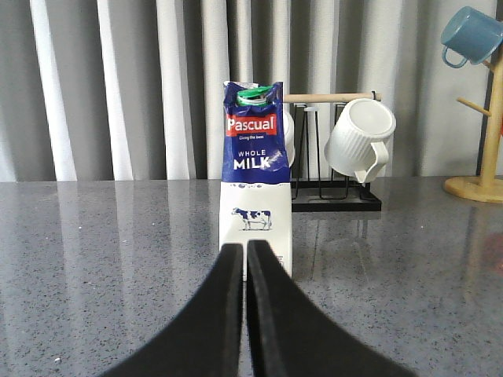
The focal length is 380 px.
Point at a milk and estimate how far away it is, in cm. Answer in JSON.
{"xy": [253, 179], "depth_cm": 36.0}
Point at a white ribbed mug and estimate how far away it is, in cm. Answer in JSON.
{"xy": [361, 139], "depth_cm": 53.5}
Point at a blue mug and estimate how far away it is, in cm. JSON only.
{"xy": [471, 33], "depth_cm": 60.9}
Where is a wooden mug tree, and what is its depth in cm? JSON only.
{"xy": [489, 150], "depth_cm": 66.0}
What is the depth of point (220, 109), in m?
0.749
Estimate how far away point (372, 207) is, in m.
0.604
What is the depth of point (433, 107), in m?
0.774
